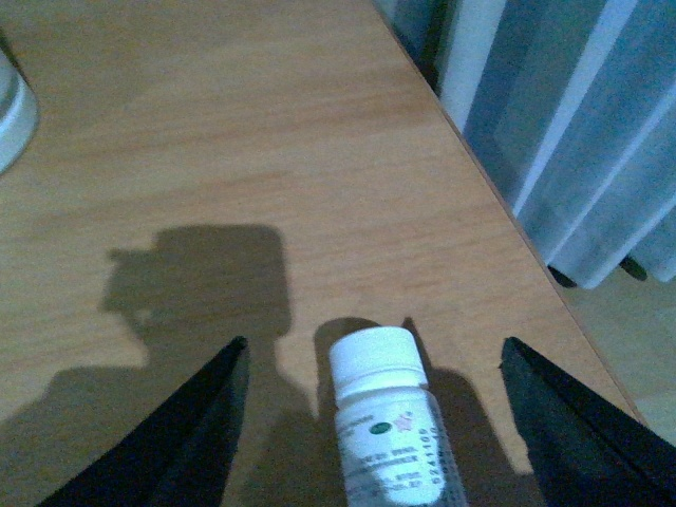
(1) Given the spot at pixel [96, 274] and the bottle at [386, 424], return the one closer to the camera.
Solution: bottle at [386, 424]
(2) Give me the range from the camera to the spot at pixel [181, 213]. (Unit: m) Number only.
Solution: 0.208
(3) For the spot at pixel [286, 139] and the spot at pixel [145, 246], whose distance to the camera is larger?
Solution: spot at pixel [286, 139]
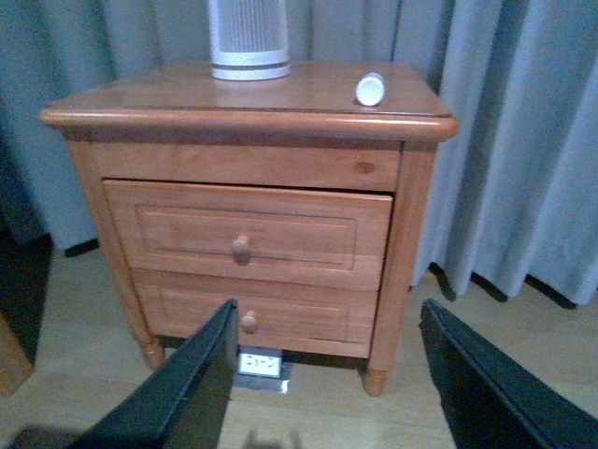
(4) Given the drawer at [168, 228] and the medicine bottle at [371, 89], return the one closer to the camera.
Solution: medicine bottle
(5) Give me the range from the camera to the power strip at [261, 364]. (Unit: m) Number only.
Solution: 0.690
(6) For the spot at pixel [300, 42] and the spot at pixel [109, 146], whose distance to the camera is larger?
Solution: spot at pixel [300, 42]
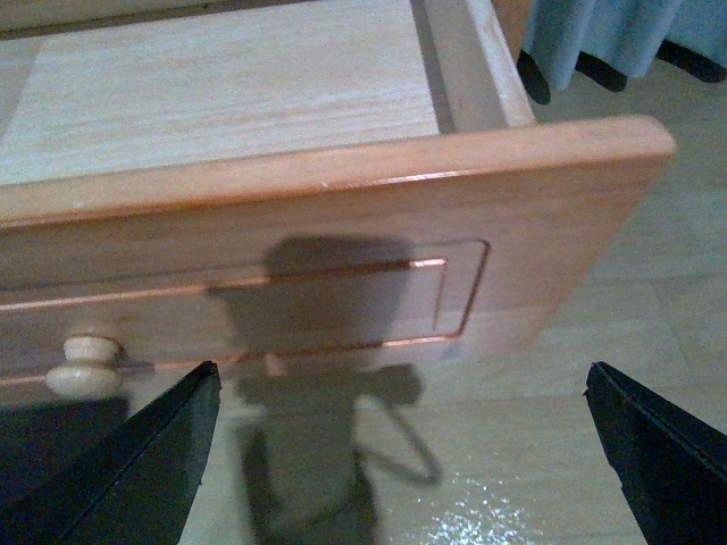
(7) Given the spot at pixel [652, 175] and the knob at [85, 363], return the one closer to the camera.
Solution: spot at pixel [652, 175]
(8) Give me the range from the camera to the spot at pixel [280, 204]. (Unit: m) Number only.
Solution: 0.114
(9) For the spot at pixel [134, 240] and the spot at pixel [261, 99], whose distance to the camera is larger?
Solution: spot at pixel [261, 99]
